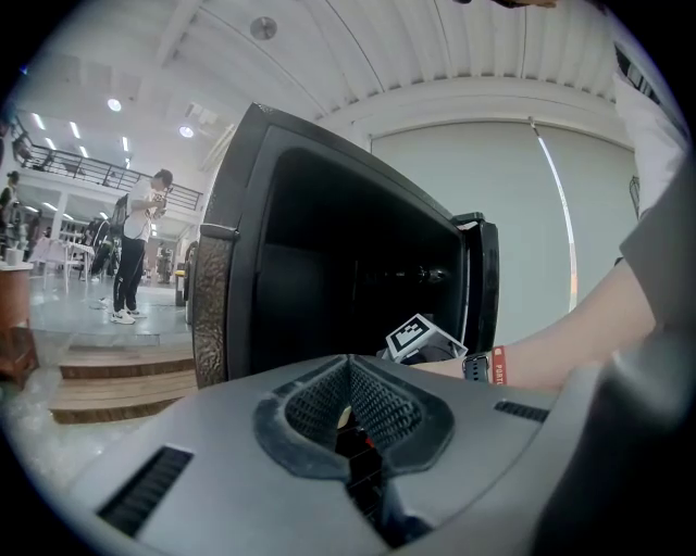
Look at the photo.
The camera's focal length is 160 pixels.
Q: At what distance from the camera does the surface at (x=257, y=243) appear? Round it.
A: 10 cm
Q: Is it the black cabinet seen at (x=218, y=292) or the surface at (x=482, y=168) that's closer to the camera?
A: the black cabinet seen at (x=218, y=292)
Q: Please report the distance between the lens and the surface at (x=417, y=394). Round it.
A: 6 cm
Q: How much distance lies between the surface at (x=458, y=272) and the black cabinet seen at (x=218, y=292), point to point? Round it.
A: 36 cm
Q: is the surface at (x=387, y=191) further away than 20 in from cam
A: nope
